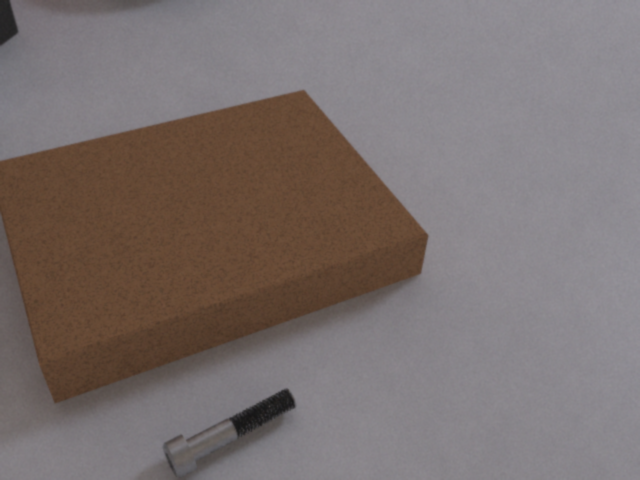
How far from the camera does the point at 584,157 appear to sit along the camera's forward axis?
36.7 centimetres

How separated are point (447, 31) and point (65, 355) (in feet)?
1.08

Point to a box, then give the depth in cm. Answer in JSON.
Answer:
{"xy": [195, 236], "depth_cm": 27.9}

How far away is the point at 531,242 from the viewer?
319 millimetres

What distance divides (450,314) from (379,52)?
21.0 cm

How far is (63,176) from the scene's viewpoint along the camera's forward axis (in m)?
0.30

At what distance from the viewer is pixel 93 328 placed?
24.4 cm

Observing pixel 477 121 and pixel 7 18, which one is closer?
pixel 477 121

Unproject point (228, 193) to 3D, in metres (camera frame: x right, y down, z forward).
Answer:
(-0.039, -0.020, 0.298)

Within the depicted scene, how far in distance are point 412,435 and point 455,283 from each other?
0.08 meters

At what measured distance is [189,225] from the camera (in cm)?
28.3

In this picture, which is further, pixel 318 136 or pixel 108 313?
pixel 318 136

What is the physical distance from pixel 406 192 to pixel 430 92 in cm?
9.2

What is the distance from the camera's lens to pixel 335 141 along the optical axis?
0.33 metres

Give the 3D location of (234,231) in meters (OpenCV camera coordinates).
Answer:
(-0.034, -0.003, 0.282)

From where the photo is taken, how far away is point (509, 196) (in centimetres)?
34.2

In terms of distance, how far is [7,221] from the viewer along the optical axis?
0.28m

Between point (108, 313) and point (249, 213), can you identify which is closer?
point (108, 313)
